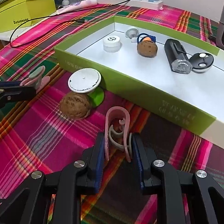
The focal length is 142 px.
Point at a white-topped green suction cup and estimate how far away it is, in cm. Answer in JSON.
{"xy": [85, 82], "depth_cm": 13.4}
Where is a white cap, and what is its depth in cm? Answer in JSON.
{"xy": [111, 44], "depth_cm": 20.2}
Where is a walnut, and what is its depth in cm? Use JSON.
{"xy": [147, 48], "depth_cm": 18.7}
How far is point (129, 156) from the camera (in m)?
0.11
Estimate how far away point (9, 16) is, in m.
0.34
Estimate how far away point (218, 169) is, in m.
0.10
